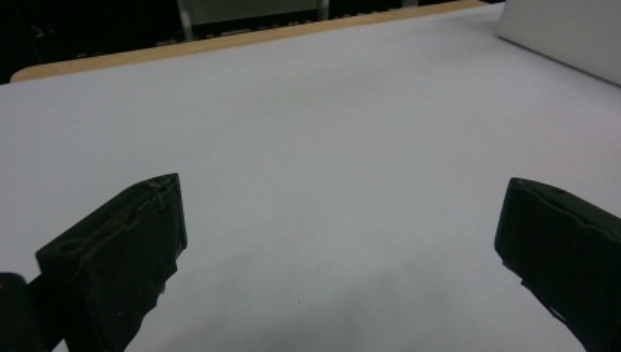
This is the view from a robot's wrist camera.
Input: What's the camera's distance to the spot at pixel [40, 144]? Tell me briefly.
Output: Roughly 24.2 cm from the viewpoint.
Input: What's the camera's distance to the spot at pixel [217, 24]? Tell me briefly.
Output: Roughly 169.2 cm from the viewpoint.
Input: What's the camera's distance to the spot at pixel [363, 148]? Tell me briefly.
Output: Roughly 24.8 cm from the viewpoint.
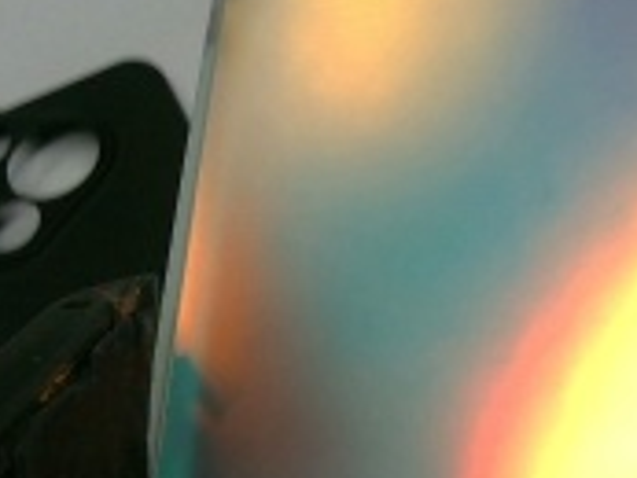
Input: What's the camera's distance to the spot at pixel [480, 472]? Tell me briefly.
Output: Roughly 7.9 cm from the viewpoint.
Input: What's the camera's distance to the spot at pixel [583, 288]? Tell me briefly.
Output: Roughly 8.5 cm from the viewpoint.
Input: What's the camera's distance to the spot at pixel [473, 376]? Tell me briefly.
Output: Roughly 8.3 cm from the viewpoint.
